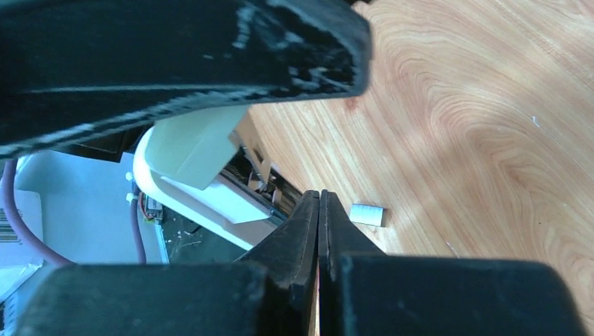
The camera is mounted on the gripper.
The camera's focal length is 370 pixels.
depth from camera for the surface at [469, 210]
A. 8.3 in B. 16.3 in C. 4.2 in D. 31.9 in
A. 8.3 in

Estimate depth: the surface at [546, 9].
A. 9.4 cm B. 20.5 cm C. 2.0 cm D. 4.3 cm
B. 20.5 cm

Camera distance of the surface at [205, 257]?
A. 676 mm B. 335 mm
B. 335 mm

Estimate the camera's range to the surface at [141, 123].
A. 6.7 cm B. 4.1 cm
A. 6.7 cm

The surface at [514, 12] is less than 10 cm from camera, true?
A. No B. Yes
A. No

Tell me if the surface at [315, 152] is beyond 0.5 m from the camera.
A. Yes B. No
B. No

